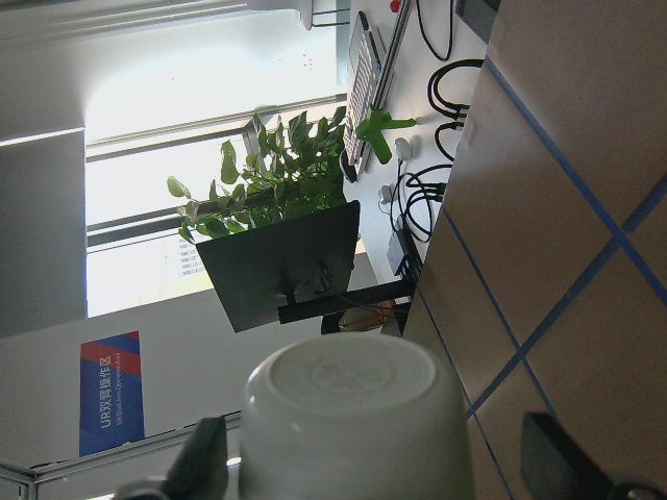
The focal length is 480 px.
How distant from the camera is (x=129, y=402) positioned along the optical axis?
2.352 meters

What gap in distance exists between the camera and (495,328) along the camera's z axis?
0.630m

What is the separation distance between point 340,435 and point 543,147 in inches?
16.31

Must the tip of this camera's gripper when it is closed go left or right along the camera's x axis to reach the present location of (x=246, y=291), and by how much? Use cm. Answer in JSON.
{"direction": "left", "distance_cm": 20.8}

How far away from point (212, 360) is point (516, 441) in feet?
6.751

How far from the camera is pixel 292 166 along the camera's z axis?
3.054m

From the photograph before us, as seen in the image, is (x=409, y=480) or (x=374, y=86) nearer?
(x=409, y=480)

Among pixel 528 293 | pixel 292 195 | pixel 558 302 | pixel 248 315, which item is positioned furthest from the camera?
pixel 292 195

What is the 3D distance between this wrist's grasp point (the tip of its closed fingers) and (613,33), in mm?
332

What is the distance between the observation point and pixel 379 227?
52.83 inches

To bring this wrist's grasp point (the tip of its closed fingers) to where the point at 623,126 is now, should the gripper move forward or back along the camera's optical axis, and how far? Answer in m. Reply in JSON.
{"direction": "forward", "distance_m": 0.190}

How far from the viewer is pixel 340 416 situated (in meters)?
0.107

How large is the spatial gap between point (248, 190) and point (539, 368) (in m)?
2.642

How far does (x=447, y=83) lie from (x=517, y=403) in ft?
1.528

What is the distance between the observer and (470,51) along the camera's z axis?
0.670 meters

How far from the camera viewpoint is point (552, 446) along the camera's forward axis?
4.91 inches

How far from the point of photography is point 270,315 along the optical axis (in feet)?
4.008

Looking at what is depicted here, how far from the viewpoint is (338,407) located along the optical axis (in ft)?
0.357

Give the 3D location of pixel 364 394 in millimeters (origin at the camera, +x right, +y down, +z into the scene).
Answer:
(7, 34, 113)

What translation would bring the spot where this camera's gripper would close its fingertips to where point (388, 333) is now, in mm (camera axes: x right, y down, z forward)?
(124, 160, 1098)

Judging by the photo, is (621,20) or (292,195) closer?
(621,20)

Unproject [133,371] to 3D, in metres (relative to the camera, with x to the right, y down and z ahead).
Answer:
(-1.019, 0.613, 2.447)

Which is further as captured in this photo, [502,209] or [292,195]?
[292,195]

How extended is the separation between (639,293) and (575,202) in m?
0.092

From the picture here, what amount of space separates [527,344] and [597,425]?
11.5 centimetres

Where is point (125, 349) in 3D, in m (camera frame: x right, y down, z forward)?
(-1.090, 0.516, 2.514)

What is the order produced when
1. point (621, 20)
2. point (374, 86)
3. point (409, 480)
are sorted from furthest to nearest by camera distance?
point (374, 86), point (621, 20), point (409, 480)
